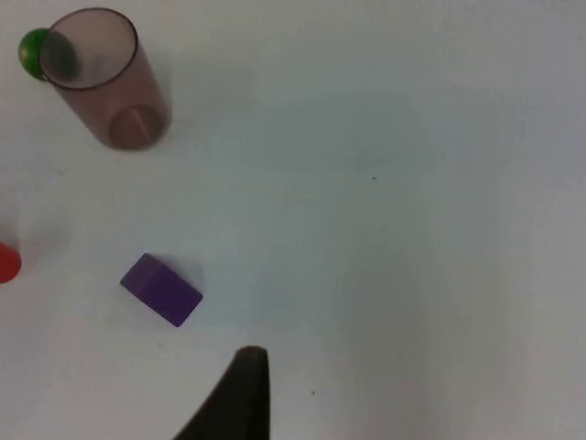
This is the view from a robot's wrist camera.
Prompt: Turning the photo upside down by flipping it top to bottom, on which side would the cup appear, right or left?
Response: left

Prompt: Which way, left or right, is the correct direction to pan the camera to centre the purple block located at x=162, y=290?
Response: left

